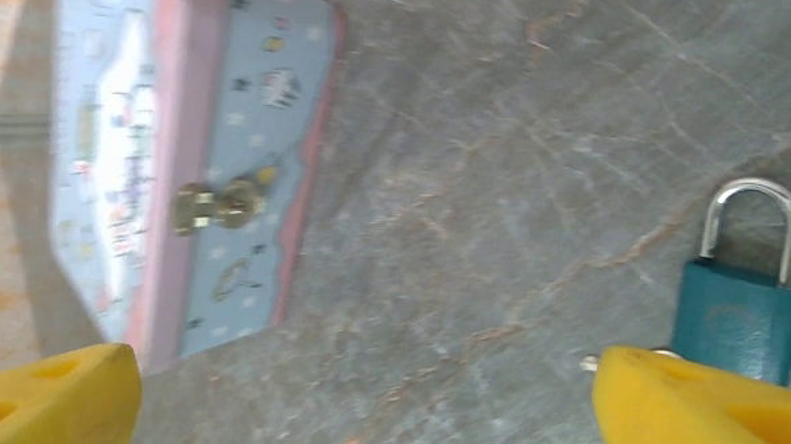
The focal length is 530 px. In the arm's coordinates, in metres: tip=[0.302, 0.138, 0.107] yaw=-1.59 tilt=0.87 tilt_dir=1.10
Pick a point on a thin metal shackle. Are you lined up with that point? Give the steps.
Thin metal shackle: pixel (756, 186)
Going straight down, the gripper lands at: (595, 264)
Error right in the image ~ 0.037 m
Error up in the image ~ 0.028 m
Image right, in the arm's axes = (cos(yaw), sin(yaw)) = (cos(-1.59), sin(-1.59)) = (-0.019, -1.000)
Image up, in the arm's axes = (-sin(yaw), cos(yaw)) = (1.000, -0.019)
Move = error right * image right + error up * image up = 0.037 * (-0.019, -1.000) + 0.028 * (1.000, -0.019) = (0.027, -0.038) m
Goal = tip + move = (0.302, 0.138) + (0.027, -0.038) = (0.329, 0.100) m
Length of the move = sqrt(0.027**2 + (-0.038)**2) = 0.047 m
Lined up (within 0.02 m)? 0.047 >= 0.02, so no
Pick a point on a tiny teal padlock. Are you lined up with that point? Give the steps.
Tiny teal padlock: pixel (732, 324)
Going straight down, the gripper lands at: (595, 264)
Error right in the image ~ 0.037 m
Error up in the image ~ -0.004 m
Image right, in the arm's axes = (cos(yaw), sin(yaw)) = (cos(-1.59), sin(-1.59)) = (-0.019, -1.000)
Image up, in the arm's axes = (-sin(yaw), cos(yaw)) = (1.000, -0.019)
Move = error right * image right + error up * image up = 0.037 * (-0.019, -1.000) + (-0.004) * (1.000, -0.019) = (-0.005, -0.037) m
Goal = tip + move = (0.302, 0.138) + (-0.005, -0.037) = (0.297, 0.101) m
Length of the move = sqrt((-0.005)**2 + (-0.037)**2) = 0.037 m
Lined up (within 0.02 m)? 0.037 >= 0.02, so no
